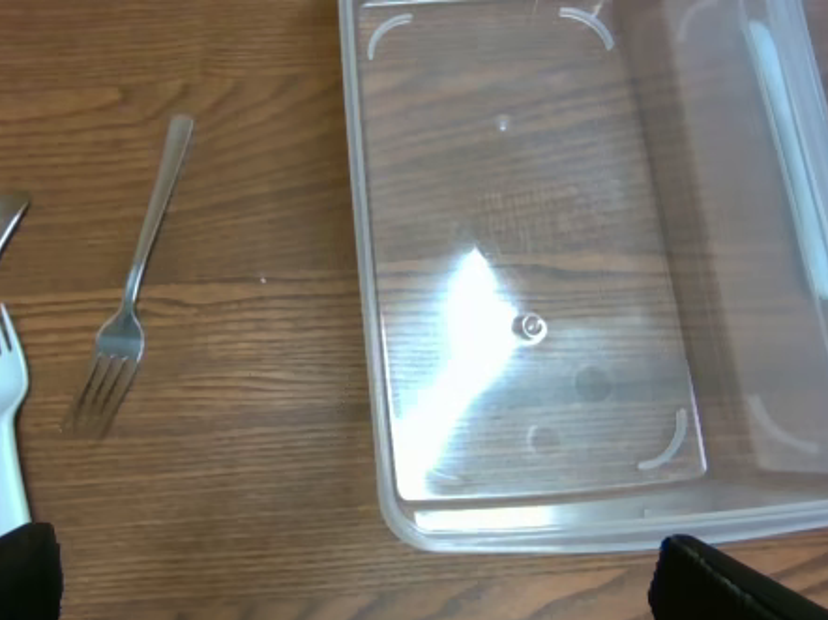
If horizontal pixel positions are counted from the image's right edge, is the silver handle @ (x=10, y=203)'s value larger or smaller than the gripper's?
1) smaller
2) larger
2) larger
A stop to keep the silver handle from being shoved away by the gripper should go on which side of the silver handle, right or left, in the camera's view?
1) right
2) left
2) left
